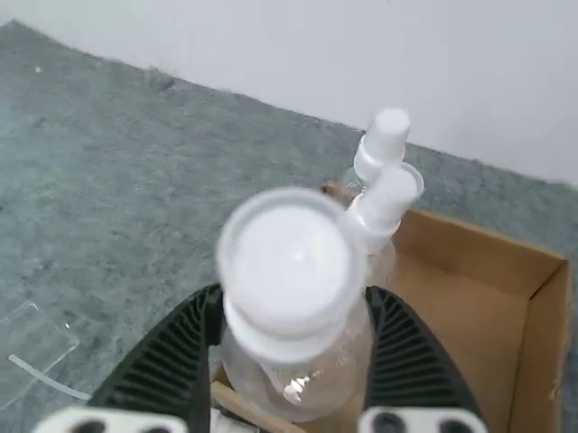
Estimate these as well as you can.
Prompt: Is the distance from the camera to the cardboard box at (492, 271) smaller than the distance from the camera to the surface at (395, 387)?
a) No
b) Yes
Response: a

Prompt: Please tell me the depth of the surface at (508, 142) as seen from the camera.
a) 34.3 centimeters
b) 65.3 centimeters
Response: a

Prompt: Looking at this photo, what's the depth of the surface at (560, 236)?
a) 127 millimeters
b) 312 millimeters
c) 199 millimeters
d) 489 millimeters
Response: b

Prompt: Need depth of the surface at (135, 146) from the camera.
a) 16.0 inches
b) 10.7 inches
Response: a

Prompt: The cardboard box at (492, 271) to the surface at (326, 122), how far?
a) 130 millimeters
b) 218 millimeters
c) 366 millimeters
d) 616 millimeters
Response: b

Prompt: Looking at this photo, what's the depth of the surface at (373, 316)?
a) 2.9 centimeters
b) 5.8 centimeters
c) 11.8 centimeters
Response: c

